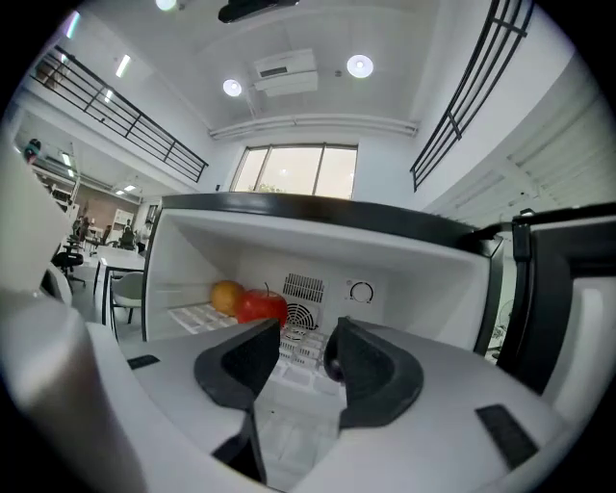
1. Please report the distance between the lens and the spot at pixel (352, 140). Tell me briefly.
Looks like 120.2 in.
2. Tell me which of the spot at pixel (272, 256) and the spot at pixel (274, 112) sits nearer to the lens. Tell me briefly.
Closer: the spot at pixel (272, 256)
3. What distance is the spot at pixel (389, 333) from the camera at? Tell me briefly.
The spot at pixel (389, 333) sits about 2.7 in away.
